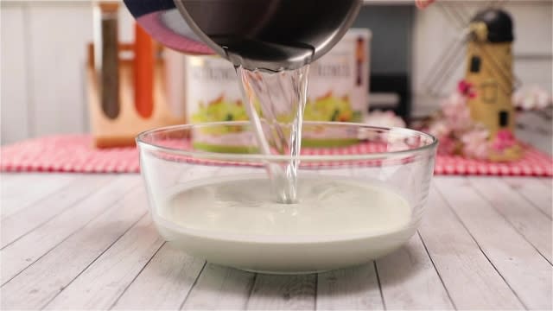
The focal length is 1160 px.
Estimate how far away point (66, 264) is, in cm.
79.6
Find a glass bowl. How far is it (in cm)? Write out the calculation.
Position in the image: (305, 231)
Edges: (149, 194), (427, 194)
Size in the image = 427 - 149 = 278 px
True size ≈ 18.4 cm
Depth = focal length * true size / size in the image = 1160 * 18.4 / 278 = 76.8 cm
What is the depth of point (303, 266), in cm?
73.3
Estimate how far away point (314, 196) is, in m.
0.806
